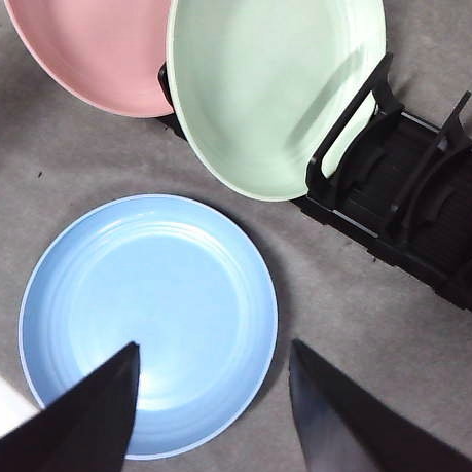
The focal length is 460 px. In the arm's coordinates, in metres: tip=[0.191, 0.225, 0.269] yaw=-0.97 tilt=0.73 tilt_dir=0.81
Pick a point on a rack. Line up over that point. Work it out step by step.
Rack: at (430, 206)
Going straight down, the gripper lands at: (267, 390)
Offset right in the picture: about 0.130 m
Offset up in the picture: about 0.139 m
Picture right, in the arm's axes = (cos(yaw), sin(yaw)) = (cos(-0.97), sin(-0.97)) = (0.565, -0.825)
Picture up, in the arm's axes = (-sin(yaw), cos(yaw)) = (0.825, 0.565)
Move = offset right * picture right + offset up * picture up = 0.130 * (0.565, -0.825) + 0.139 * (0.825, 0.565) = (0.188, -0.029) m
Target = tip + move = (0.191, 0.225) + (0.188, -0.029) = (0.379, 0.196) m
Distance to move = sqrt(0.188^2 + (-0.029)^2) = 0.190 m
Lined up already (within 0.02 m)? 0.190 >= 0.02, so no
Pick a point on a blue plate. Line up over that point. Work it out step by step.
Blue plate: at (147, 320)
Going straight down, the gripper lands at: (267, 390)
Offset right in the picture: about -0.094 m
Offset up in the picture: about 0.052 m
Picture right, in the arm's axes = (cos(yaw), sin(yaw)) = (cos(-0.97), sin(-0.97)) = (0.565, -0.825)
Picture up, in the arm's axes = (-sin(yaw), cos(yaw)) = (0.825, 0.565)
Move = offset right * picture right + offset up * picture up = -0.094 * (0.565, -0.825) + 0.052 * (0.825, 0.565) = (-0.010, 0.107) m
Target = tip + move = (0.191, 0.225) + (-0.010, 0.107) = (0.181, 0.332) m
Distance to move = sqrt((-0.010)^2 + 0.107^2) = 0.107 m
Lined up already (within 0.02 m)? 0.107 >= 0.02, so no
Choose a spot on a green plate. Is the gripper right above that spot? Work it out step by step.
Green plate: at (276, 83)
Going straight down, the gripper lands at: (267, 390)
Offset right in the picture: about 0.017 m
Offset up in the picture: about 0.223 m
Picture right, in the arm's axes = (cos(yaw), sin(yaw)) = (cos(-0.97), sin(-0.97)) = (0.565, -0.825)
Picture up, in the arm's axes = (-sin(yaw), cos(yaw)) = (0.825, 0.565)
Move = offset right * picture right + offset up * picture up = 0.017 * (0.565, -0.825) + 0.223 * (0.825, 0.565) = (0.194, 0.112) m
Target = tip + move = (0.191, 0.225) + (0.194, 0.112) = (0.385, 0.337) m
Distance to move = sqrt(0.194^2 + 0.112^2) = 0.224 m
Lined up (within 0.02 m)? 0.224 >= 0.02, so no
